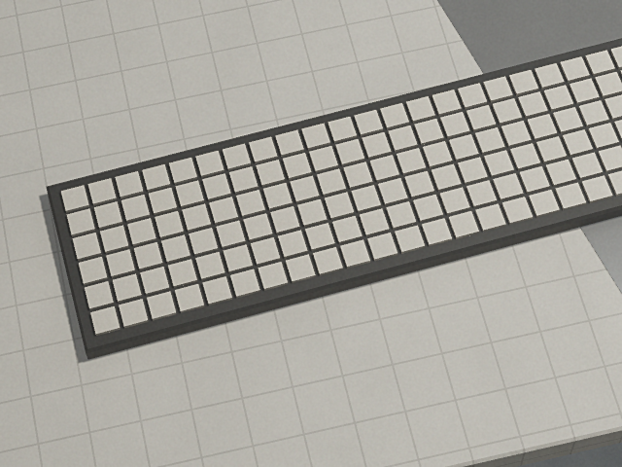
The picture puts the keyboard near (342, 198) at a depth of 1.084 m.
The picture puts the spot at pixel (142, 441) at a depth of 1.027 m.
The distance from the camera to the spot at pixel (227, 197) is 1.090 m.
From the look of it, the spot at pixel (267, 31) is 1.170 m from the camera.
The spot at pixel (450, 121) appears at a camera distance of 1.110 m.
